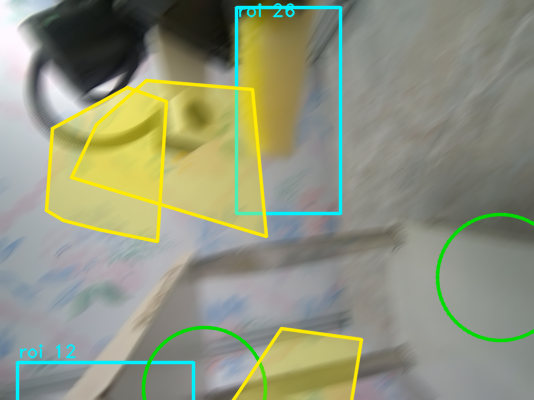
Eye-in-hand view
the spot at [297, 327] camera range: 30 in
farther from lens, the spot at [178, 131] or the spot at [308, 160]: the spot at [308, 160]
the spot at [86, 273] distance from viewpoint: 27 in
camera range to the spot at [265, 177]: 29 in
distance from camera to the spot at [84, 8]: 9 in
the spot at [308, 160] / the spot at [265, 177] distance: 5 in
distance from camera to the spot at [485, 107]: 11 in
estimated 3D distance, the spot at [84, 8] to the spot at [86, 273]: 26 in
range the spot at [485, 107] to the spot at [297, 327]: 26 in
